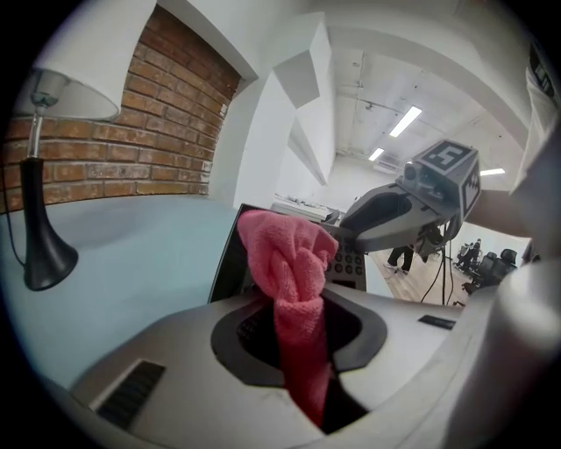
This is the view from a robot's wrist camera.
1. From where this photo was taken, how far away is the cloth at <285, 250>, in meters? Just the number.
0.090
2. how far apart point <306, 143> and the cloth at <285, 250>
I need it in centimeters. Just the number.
163.8
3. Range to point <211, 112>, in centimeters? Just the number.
46.4
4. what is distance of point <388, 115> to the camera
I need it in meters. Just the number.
1.894
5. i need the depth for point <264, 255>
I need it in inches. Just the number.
3.5
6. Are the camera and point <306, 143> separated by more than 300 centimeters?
No.
